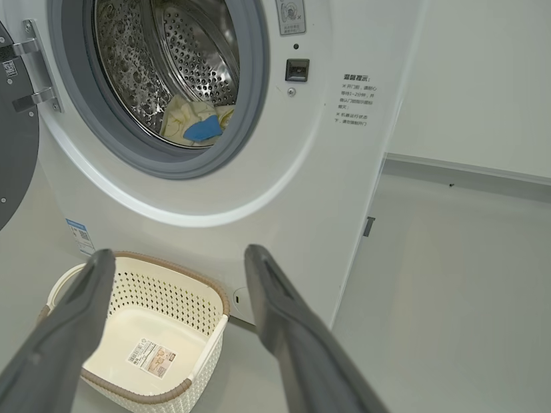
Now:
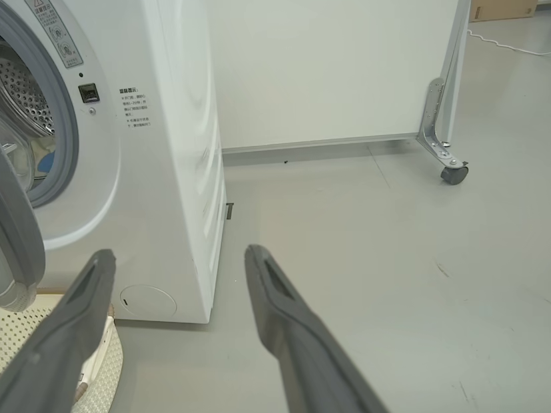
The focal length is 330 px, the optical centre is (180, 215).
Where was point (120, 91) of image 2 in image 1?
[345, 77]
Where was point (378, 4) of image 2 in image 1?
out of view
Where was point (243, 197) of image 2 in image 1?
[387, 213]
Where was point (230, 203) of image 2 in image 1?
[371, 217]
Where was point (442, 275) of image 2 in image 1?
out of view
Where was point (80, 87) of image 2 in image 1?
[289, 61]
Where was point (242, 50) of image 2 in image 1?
[444, 39]
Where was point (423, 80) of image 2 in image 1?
out of view
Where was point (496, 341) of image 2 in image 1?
out of view
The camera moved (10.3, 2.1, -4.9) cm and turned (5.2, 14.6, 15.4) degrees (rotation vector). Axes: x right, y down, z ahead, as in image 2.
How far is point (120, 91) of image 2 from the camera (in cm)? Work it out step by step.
Match in image 1: (345, 77)
Lens distortion: small
With the camera's turn undone = (345, 77) rotated by (-5.2, -14.6, -15.4) degrees = (214, 95)
Parallax in x = 214 − 120 = 94 px
Pixels from centre = 214 − 180 = 34 px
Depth = (focal length × move right − pixels from centre × move ahead) / parallax = (330 × 10.3 − 34 × (-4.9)) / 94 = (3399 − (-166.6)) / 94 = 3565.6 / 94 = 37.9 cm
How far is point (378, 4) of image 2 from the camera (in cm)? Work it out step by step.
Match in image 1: out of view, so can't triangulate
Estimated depth ≈ 81.5 cm
